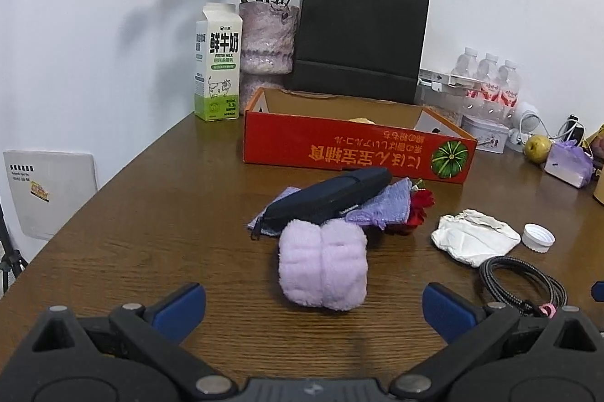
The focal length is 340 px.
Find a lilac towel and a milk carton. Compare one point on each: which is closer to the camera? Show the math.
Lilac towel: pixel (322, 263), depth ≈ 20.5 cm
Milk carton: pixel (221, 28), depth ≈ 56.0 cm
Depths: 20.5 < 56.0
Answer: lilac towel
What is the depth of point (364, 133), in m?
0.435
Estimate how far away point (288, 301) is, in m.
0.231
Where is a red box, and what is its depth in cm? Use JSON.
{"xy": [292, 129], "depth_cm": 42.7}
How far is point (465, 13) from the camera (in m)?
0.686
